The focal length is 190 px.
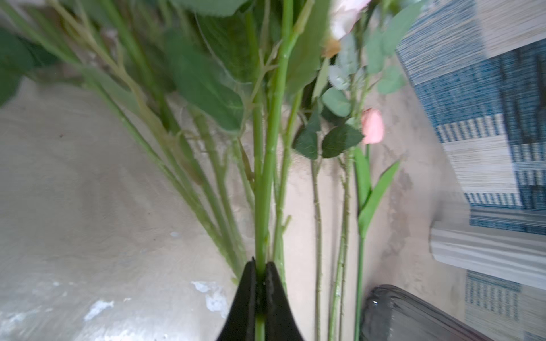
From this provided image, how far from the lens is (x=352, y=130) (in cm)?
19.5

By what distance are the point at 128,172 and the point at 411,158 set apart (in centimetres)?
46.3

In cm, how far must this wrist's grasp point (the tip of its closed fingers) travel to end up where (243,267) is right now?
7.2

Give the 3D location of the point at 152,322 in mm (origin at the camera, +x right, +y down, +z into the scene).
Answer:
(-71, 94, 122)

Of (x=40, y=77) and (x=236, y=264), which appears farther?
(x=236, y=264)

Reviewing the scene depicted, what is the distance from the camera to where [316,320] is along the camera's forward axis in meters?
0.20

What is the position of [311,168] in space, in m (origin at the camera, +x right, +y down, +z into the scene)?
(0.053, 0.003, 0.214)

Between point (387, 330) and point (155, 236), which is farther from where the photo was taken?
point (387, 330)

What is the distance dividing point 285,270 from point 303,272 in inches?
1.03

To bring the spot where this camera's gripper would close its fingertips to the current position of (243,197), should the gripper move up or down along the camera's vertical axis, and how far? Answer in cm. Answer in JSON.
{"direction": "up", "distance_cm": 2.6}

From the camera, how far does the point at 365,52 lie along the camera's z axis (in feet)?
0.66

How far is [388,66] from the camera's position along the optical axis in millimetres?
218

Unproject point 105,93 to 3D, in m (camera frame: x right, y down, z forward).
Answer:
(-0.095, -0.040, 0.115)

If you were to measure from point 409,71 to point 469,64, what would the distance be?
89 millimetres

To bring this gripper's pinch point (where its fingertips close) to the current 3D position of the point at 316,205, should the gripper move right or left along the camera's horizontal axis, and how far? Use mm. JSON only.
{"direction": "right", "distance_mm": 59}

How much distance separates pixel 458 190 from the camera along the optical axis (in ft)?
1.90

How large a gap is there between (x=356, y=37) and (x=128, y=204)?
25.4 centimetres

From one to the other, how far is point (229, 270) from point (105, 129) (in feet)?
0.41

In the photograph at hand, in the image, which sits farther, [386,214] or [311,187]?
[386,214]

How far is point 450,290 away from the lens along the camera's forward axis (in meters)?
0.47

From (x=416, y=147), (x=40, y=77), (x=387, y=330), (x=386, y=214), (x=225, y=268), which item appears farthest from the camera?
(x=416, y=147)

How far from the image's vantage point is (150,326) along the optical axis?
12.1 centimetres

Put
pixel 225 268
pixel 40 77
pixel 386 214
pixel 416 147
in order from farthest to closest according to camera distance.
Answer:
1. pixel 416 147
2. pixel 386 214
3. pixel 225 268
4. pixel 40 77

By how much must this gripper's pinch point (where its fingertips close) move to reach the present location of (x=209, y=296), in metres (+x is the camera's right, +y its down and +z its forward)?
(-0.041, 0.041, 0.047)

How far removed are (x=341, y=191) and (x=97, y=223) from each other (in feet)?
0.77

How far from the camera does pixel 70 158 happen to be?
0.10m

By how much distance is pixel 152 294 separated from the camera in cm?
12.3
